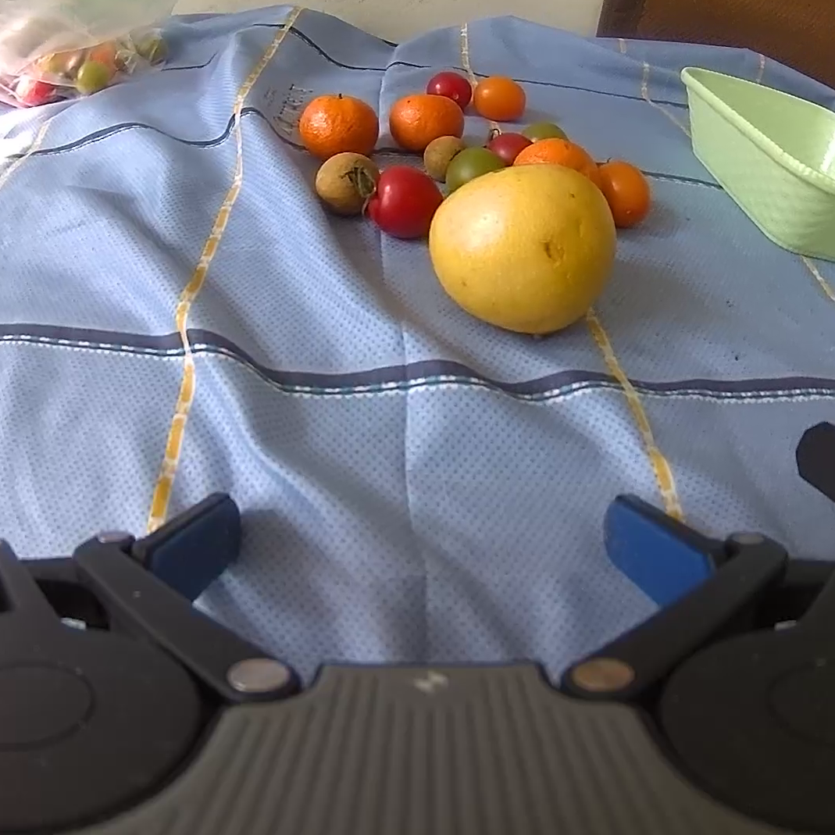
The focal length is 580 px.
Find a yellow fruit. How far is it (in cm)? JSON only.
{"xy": [522, 246], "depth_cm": 16.4}
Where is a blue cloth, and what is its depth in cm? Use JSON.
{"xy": [422, 469], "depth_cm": 16.1}
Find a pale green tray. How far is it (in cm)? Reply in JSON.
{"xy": [804, 173], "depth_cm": 22.2}
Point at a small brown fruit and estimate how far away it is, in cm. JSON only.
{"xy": [347, 176], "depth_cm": 22.6}
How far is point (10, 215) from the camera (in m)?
0.21
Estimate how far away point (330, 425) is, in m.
0.17
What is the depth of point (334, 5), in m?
0.44
